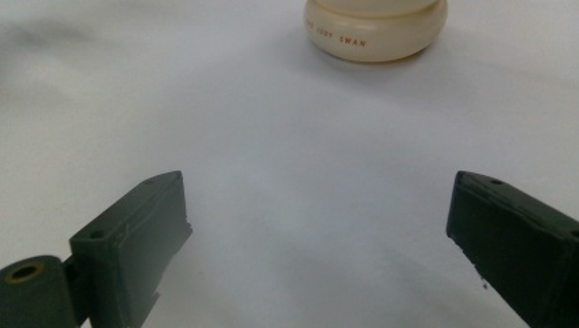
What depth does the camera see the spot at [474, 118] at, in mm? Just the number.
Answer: 169
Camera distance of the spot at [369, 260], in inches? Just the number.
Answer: 4.9
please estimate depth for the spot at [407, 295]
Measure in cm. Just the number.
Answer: 11.4
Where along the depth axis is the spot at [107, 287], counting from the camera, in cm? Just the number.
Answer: 6.0
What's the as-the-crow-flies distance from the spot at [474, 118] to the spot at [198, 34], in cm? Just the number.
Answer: 22.8
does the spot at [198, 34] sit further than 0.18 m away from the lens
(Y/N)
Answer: Y.
